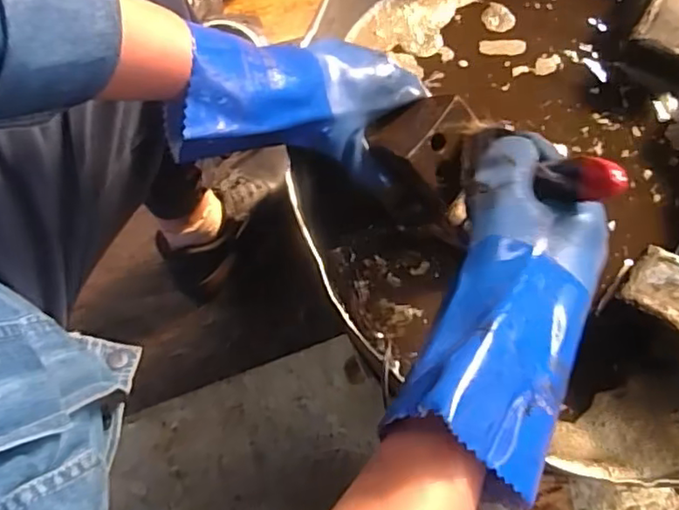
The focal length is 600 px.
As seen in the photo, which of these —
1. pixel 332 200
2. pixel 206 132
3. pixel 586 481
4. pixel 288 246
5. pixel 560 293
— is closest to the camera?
pixel 560 293

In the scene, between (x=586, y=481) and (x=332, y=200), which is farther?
(x=586, y=481)

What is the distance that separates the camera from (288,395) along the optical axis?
0.857 meters

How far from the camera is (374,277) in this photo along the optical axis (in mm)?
575

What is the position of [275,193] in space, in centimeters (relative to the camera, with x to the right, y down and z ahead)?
(-9.0, -9.2, 89.0)

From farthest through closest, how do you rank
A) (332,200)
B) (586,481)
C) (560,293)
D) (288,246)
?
(288,246) > (586,481) > (332,200) > (560,293)

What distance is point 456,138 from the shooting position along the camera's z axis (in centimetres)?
49.7

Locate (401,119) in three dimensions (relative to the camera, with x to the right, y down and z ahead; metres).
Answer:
(0.055, -0.119, 0.511)

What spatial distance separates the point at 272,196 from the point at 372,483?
2.055 feet

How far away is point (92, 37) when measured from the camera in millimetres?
340

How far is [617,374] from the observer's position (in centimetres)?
52.2

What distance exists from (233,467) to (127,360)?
0.375m

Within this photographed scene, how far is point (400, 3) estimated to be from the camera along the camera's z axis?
0.652 metres

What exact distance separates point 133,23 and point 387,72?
0.209m

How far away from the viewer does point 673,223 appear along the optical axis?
55.9 cm

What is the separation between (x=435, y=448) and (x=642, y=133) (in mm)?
438

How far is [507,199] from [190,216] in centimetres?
52.3

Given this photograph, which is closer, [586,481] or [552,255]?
[552,255]

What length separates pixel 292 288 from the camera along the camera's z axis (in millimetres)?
896

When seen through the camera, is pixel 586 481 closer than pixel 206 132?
No

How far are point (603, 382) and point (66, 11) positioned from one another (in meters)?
0.489

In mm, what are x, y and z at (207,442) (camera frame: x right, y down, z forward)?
(-173, 248, 859)

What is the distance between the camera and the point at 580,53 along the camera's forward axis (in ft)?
2.010
